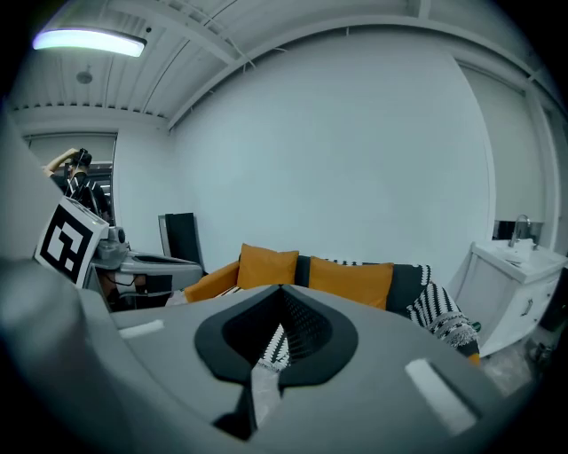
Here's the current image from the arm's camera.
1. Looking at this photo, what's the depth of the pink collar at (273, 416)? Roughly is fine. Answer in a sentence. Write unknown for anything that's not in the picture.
unknown
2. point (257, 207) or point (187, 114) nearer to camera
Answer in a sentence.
It's point (257, 207).
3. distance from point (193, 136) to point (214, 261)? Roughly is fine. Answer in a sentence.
The distance is about 1.8m.
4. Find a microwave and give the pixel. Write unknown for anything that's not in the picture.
unknown
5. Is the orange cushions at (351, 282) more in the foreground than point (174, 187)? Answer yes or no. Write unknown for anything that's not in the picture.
Yes.
